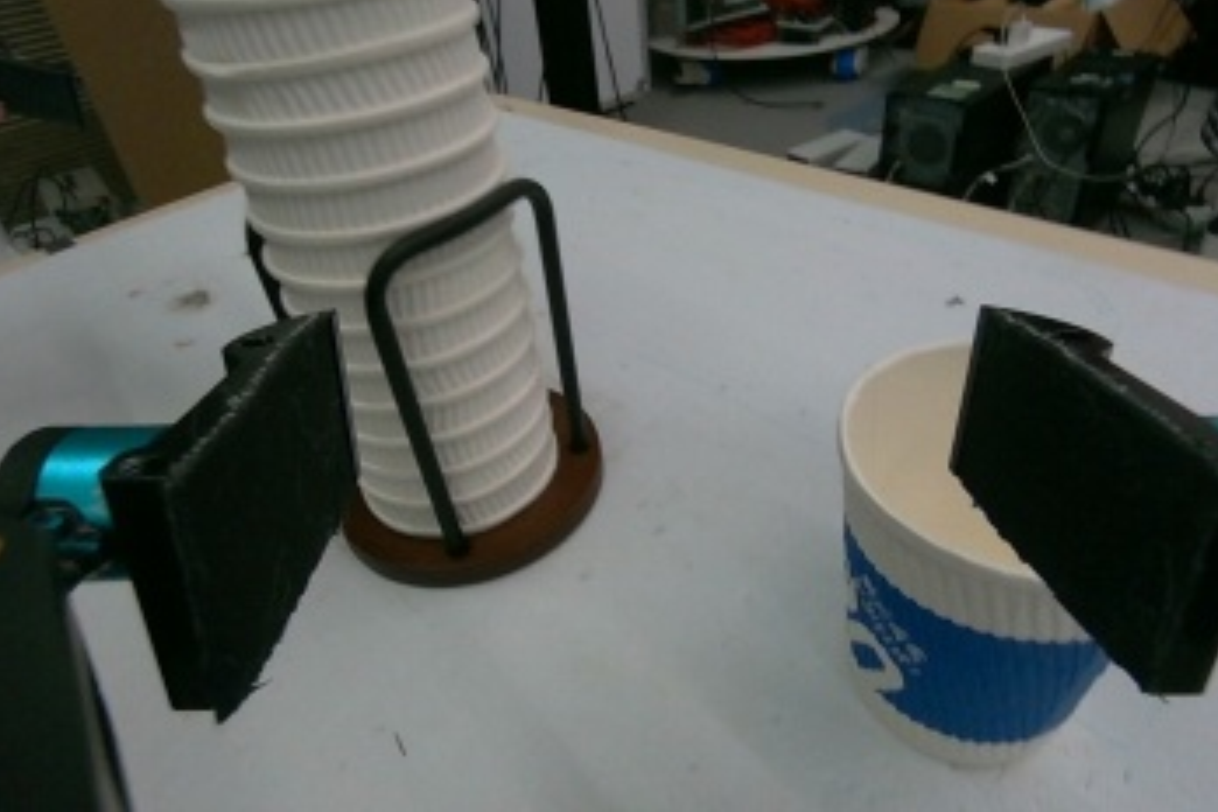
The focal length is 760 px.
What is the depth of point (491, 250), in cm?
22.5
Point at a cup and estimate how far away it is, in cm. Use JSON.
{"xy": [936, 638], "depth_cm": 16.7}
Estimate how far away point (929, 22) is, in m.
2.401
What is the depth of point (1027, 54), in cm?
154.1
